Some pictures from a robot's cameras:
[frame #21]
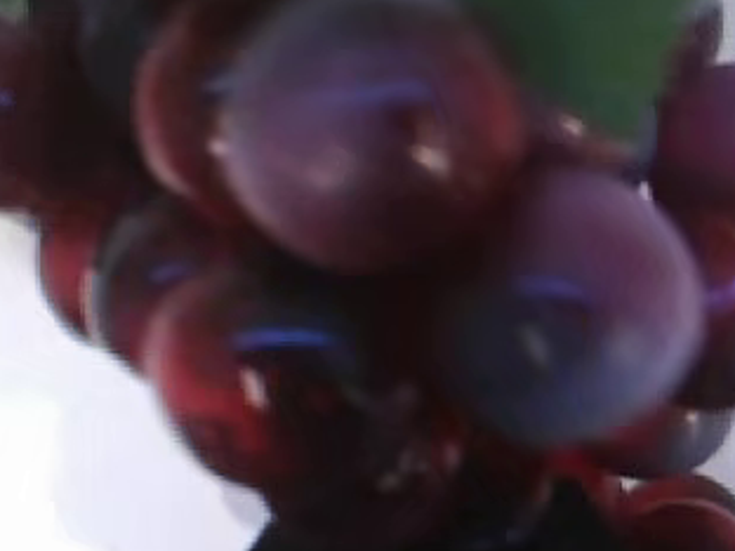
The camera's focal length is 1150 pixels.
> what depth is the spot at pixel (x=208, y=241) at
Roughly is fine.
9 cm
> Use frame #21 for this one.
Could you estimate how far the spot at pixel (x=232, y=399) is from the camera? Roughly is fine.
8 cm
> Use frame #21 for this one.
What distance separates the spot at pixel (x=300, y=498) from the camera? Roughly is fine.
8 cm
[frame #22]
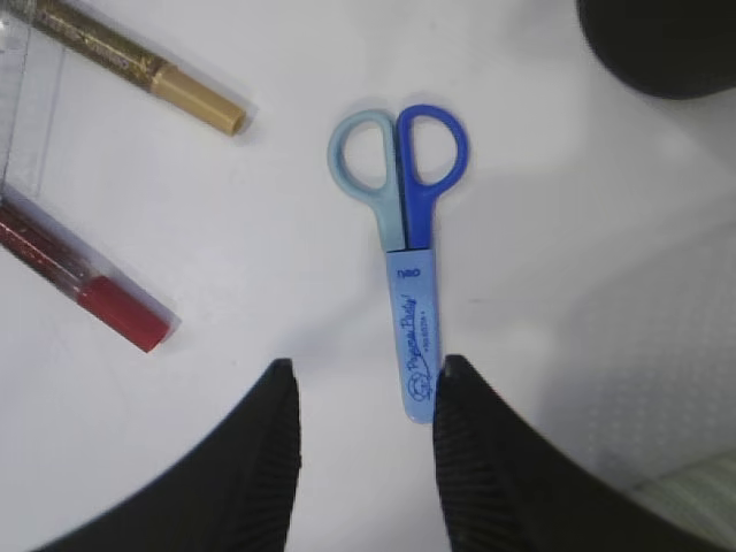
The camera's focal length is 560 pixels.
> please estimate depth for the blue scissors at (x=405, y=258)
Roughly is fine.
21 cm
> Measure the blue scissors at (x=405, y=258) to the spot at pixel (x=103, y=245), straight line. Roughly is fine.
12 cm
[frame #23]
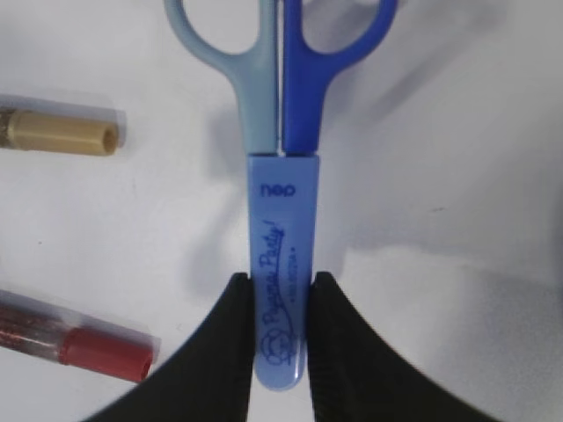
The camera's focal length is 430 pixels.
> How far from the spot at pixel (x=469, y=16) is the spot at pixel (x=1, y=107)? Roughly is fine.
16 cm
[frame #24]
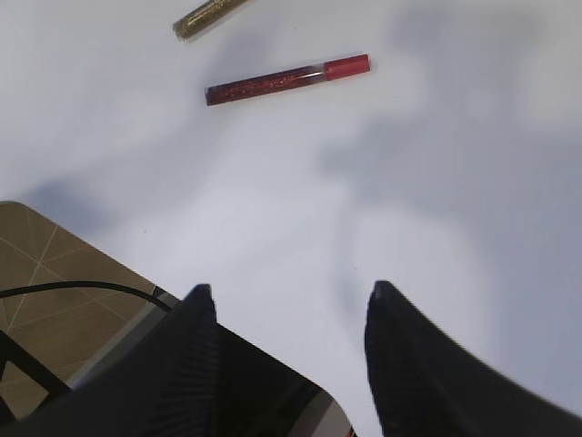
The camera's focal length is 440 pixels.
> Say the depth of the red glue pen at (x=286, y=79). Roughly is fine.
34 cm
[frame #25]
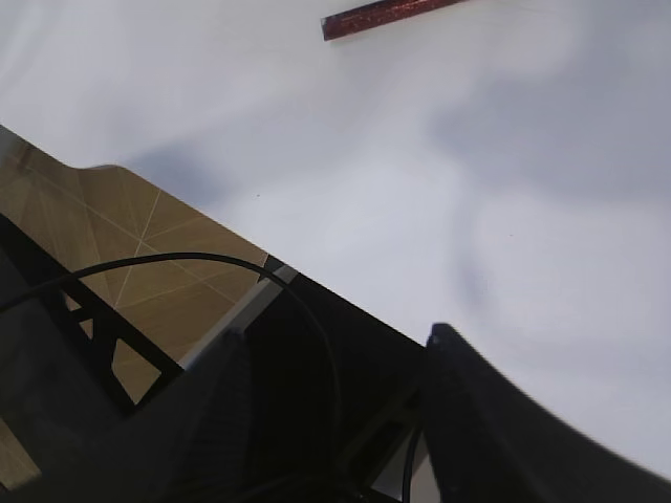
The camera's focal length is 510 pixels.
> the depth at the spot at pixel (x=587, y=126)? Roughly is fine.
29 cm
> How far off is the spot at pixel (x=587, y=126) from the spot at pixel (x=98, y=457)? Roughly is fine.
30 cm
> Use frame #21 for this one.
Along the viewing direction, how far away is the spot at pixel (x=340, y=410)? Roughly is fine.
8 cm
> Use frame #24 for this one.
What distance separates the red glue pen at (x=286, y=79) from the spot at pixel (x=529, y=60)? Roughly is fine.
17 cm
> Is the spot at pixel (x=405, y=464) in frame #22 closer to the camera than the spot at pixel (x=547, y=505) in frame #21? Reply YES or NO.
NO
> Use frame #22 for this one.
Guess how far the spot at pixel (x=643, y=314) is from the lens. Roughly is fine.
22 cm
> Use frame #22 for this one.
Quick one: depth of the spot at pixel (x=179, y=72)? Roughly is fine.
21 cm
